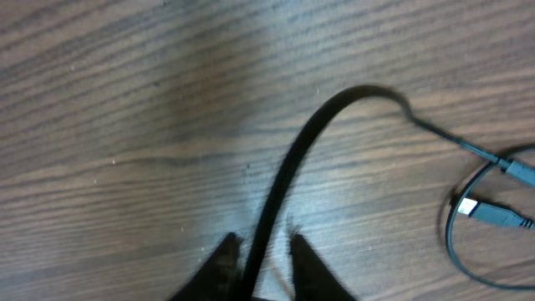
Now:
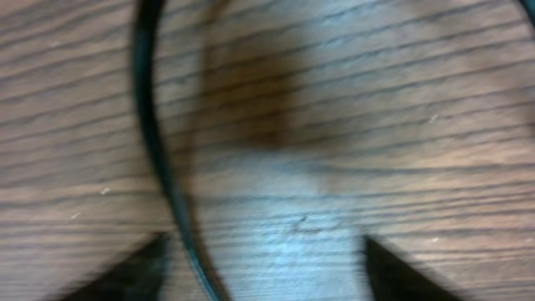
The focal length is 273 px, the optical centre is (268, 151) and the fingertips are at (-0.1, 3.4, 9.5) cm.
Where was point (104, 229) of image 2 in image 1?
[115, 189]
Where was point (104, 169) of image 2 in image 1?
[111, 147]
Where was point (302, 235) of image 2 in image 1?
[249, 178]
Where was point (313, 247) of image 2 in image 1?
[258, 185]
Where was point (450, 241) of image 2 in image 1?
[346, 170]
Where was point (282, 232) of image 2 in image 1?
[236, 177]
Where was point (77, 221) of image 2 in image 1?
[96, 186]
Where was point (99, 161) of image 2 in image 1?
[107, 142]
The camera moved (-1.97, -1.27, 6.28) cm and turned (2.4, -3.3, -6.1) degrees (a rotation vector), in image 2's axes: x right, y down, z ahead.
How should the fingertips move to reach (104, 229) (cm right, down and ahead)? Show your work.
Same point in image 1: (115, 189)
Lens distortion: small
Corrected for the turn = (115, 189) rotated by (-2.4, 3.3, 6.1) degrees = (131, 184)
Disparity in y = 184 − 229 = -45 px
Pixels from centre = 184 − 151 = 33 px
Depth = (focal length × move down − pixels from centre × move ahead) / disparity = (273 × (-1.27) − 33 × 6.28) / (-45) = (-346.71 − 207.24) / (-45) = -553.95 / (-45) = 12.3 cm
Right of the camera = (x − centre x) × depth / focal length = (104 − 268) × 12.3 / 273 = -7.4 cm
Down from the camera = (y − centre y) × depth / focal length = (229 − 151) × 12.3 / 273 = 3.5 cm
Offset = (right, down, depth) − fingertips = (-7.4, 3.5, 12.3) − (-0.1, 3.4, 9.5) = (-7.3, 0.1, 2.8) cm
Between the fingers? no
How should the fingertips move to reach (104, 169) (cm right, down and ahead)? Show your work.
Same point in image 1: (111, 147)
Lens distortion: small
Corrected for the turn = (111, 147) rotated by (-2.4, 3.3, 6.1) degrees = (132, 143)
Disparity in x = 132 − 104 = 28 px
Pixels from centre = 132 − 268 = -136 px
Depth = (focal length × move right − pixels from centre × move ahead) / disparity = (273 × (-1.97) − (-136) × 6.28) / 28 = (-537.81 − (-854.08)) / 28 = 316.27 / 28 = 11.3 cm
Right of the camera = (x − centre x) × depth / focal length = (104 − 268) × 11.3 / 273 = -6.8 cm
Down from the camera = (y − centre y) × depth / focal length = (169 − 151) × 11.3 / 273 = 0.7 cm
Offset = (right, down, depth) − fingertips = (-6.8, 0.7, 11.3) − (-0.1, 3.4, 9.5) = (-6.7, -2.7, 1.8) cm
Between the fingers? no
